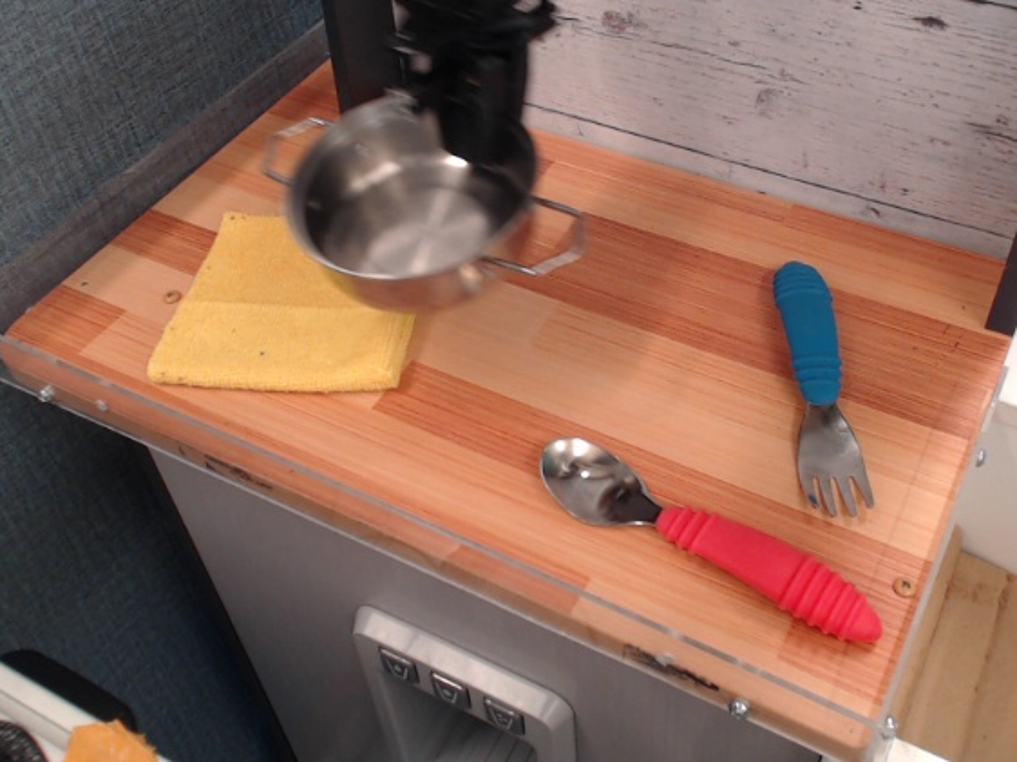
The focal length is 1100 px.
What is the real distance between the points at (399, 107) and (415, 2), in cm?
4.4
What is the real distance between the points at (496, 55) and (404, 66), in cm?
5.5
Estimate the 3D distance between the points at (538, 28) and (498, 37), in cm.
2.8
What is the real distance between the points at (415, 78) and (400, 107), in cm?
1.2
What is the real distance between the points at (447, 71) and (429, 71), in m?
0.007
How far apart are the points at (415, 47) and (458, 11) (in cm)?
3.3
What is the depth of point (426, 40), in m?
0.394
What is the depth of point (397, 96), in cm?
40.5
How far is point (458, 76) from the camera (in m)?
0.424
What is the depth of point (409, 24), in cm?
40.3
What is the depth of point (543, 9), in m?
0.466
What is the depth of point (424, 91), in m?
0.408
